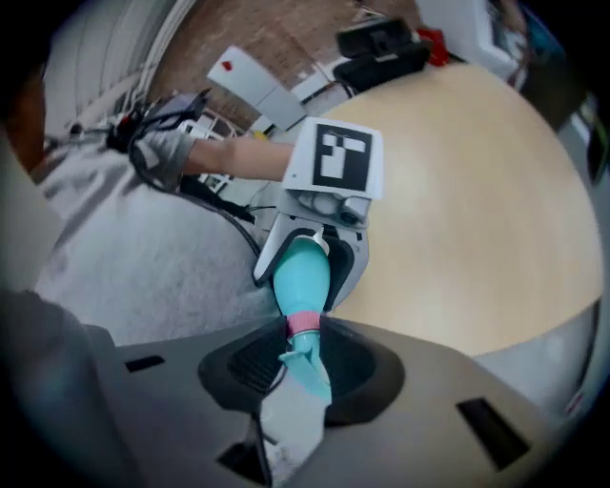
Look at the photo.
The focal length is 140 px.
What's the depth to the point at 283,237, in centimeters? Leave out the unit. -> 15.0
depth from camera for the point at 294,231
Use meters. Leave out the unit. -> 0.148
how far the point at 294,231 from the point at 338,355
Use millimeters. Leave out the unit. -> 115
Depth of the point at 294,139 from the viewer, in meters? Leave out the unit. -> 1.989
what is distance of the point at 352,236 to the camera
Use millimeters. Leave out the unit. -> 147
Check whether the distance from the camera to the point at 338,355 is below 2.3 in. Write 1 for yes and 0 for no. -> 0
